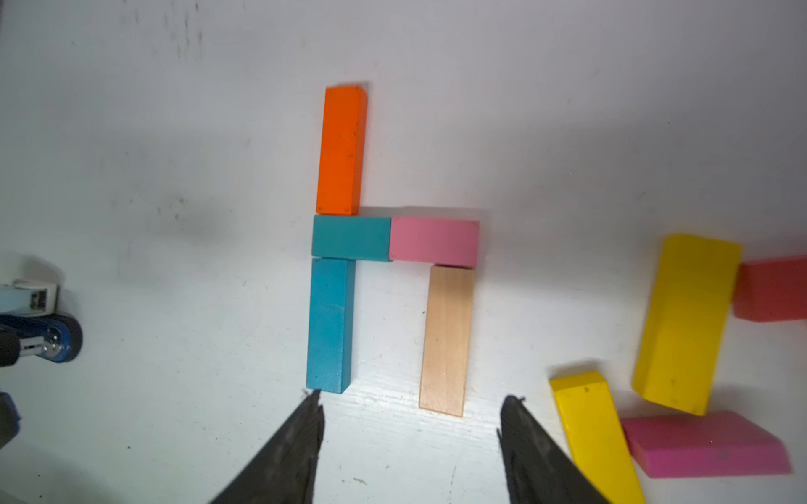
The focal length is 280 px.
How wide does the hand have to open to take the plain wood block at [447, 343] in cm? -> 2.9 cm
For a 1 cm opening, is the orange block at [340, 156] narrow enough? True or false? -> false
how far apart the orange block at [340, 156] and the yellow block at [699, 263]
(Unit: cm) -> Around 22.8 cm, point to point.
